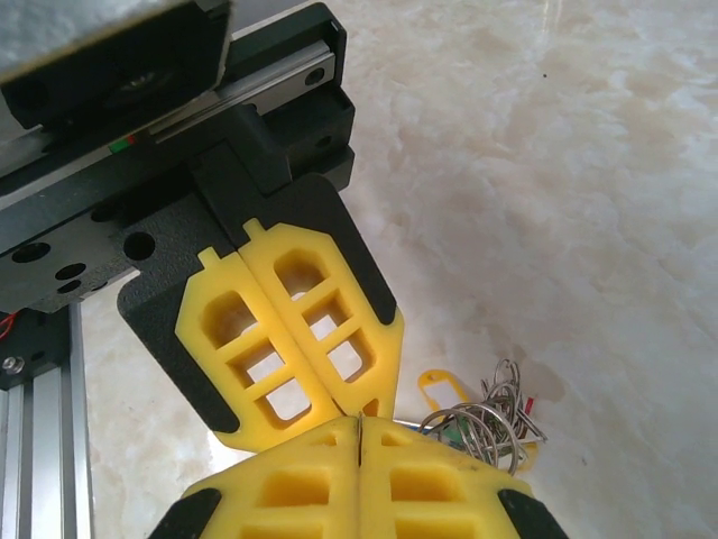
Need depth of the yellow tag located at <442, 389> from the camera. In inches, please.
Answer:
10.6 in
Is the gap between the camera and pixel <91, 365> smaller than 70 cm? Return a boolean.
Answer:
true
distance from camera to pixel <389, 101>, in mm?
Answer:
414 mm
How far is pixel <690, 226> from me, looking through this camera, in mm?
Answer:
292 mm
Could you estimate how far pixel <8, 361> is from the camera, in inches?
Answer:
12.8 in
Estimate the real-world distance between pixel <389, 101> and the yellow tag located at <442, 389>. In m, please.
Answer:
0.275 m
